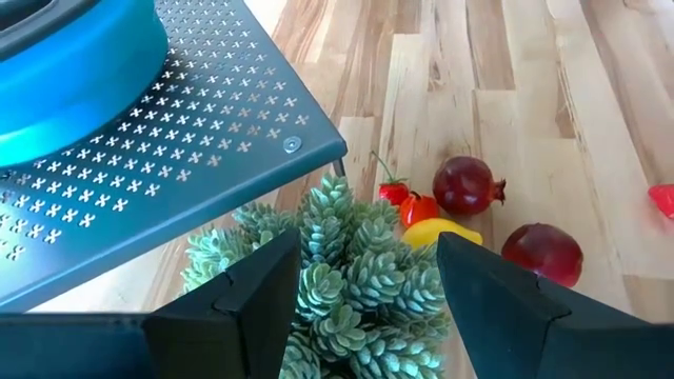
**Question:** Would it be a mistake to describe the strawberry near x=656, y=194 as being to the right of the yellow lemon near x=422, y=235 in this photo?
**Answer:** no

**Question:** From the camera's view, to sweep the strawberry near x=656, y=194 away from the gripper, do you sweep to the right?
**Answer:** yes

